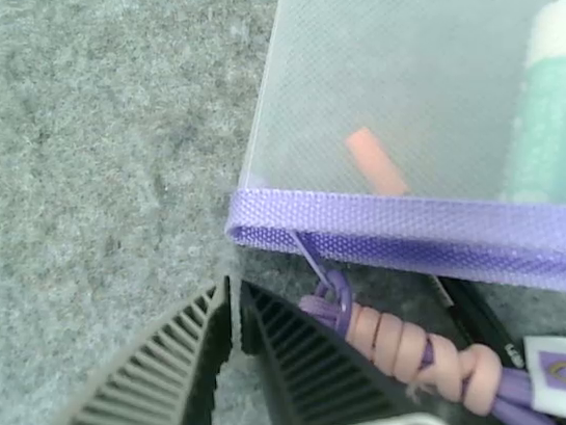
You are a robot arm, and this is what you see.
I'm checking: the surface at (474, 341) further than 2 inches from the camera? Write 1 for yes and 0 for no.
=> 1
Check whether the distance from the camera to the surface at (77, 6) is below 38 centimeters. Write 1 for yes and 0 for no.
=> 1
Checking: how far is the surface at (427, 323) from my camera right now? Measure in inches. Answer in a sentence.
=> In camera coordinates, the surface at (427, 323) has a depth of 5.5 inches.
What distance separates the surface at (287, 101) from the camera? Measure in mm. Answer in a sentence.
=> The range from the camera to the surface at (287, 101) is 162 millimeters.
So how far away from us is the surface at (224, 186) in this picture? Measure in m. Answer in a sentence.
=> The distance from the camera to the surface at (224, 186) is 0.156 meters.
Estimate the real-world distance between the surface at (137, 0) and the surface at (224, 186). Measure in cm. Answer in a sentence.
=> A string stretched from the surface at (137, 0) to the surface at (224, 186) would measure 8.4 centimeters.
